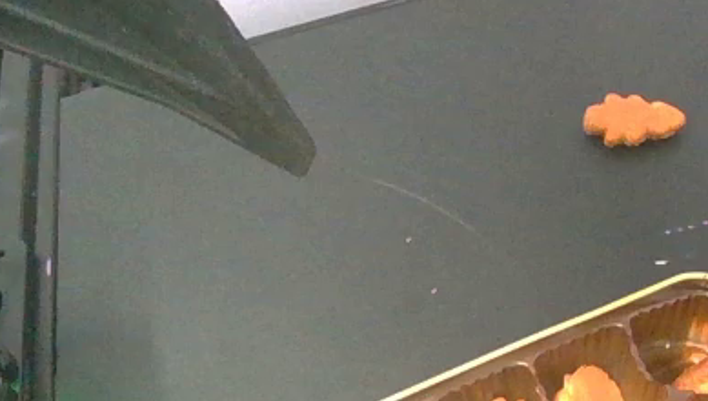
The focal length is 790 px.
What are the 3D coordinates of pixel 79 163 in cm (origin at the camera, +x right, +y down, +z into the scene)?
(-16.7, -2.1, 52.8)

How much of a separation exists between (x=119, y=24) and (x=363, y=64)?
386 mm

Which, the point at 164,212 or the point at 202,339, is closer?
the point at 202,339

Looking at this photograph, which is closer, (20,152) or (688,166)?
(688,166)

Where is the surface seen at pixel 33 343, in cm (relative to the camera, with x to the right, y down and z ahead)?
(-16.2, 7.5, 42.8)

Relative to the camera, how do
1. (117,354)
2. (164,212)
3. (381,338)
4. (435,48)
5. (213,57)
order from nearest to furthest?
1. (213,57)
2. (381,338)
3. (117,354)
4. (164,212)
5. (435,48)

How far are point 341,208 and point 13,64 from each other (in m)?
0.29

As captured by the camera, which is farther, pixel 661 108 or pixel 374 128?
pixel 374 128

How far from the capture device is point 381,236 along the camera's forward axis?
431 millimetres

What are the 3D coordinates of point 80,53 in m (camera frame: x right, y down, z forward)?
(-0.050, -0.027, 0.162)

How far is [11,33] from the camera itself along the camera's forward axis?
0.533ft

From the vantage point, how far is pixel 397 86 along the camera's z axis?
20.24 inches

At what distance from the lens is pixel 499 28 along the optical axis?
53.5 centimetres

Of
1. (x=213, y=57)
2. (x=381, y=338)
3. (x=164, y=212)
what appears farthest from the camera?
(x=164, y=212)

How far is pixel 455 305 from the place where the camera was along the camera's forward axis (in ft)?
1.27

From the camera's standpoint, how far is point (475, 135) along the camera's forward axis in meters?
0.47

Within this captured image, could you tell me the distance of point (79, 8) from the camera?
0.525 ft

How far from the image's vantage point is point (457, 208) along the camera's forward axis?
43.3cm

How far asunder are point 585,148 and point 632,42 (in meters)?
0.10

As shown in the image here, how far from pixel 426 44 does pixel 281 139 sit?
0.39 meters

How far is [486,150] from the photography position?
0.46m

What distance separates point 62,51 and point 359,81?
0.37 meters

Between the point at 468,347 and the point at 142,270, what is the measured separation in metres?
0.19
